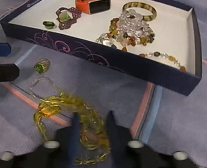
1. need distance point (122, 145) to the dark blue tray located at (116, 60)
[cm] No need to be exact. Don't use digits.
nine centimetres
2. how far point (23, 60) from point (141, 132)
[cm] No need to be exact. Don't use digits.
seventeen centimetres
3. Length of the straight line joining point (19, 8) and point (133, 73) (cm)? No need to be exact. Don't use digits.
twenty-four centimetres
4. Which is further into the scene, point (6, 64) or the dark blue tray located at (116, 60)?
the dark blue tray located at (116, 60)
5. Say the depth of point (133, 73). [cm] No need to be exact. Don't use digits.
fifteen centimetres
